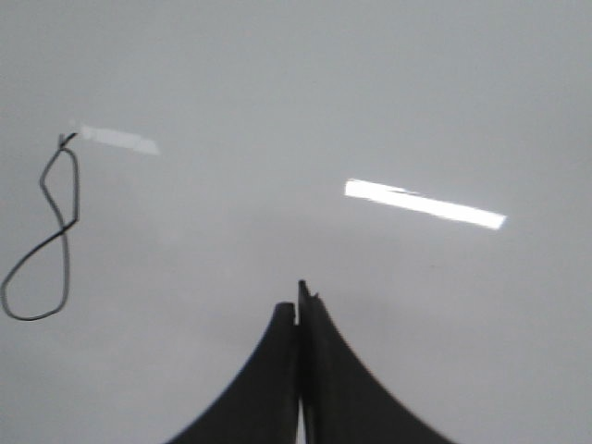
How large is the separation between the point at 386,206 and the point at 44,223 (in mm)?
287

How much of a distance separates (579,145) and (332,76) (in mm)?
178

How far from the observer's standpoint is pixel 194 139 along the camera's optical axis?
0.367m

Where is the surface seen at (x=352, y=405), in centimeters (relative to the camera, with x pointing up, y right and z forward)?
(-3.0, 0.9, 7.0)

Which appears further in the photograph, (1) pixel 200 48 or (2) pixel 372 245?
(1) pixel 200 48

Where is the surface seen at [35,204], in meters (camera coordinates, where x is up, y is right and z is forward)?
(0.006, -0.222, 0.395)

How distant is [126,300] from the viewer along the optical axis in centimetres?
37.4

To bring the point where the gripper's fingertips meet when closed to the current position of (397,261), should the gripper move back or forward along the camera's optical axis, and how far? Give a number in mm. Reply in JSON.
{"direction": "forward", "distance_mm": 215}

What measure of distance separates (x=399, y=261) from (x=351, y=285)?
39 mm

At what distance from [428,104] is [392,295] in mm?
141

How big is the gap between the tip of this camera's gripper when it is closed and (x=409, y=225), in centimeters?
23.0

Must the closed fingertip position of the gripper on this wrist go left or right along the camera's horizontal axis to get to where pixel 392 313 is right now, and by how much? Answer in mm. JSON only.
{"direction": "right", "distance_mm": 69}

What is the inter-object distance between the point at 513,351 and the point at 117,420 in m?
0.306

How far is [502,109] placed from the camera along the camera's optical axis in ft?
1.059

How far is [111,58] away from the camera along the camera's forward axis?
384 mm

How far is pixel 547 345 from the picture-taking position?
312mm

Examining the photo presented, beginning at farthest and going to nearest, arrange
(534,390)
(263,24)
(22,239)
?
(22,239) > (263,24) > (534,390)

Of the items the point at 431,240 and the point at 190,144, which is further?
the point at 190,144

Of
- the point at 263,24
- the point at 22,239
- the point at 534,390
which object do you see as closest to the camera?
the point at 534,390

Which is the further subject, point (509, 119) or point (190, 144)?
point (190, 144)

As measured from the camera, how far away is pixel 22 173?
0.399 m

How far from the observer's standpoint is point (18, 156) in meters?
0.400

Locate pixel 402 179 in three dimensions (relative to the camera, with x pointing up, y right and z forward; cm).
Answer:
(2.3, 8.0, 33.3)

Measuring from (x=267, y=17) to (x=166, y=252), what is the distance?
20.2 cm

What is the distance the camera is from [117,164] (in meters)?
0.381

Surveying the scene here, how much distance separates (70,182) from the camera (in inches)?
15.33

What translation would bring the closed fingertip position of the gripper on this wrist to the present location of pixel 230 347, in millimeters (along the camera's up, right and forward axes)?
(-73, -51, 237)
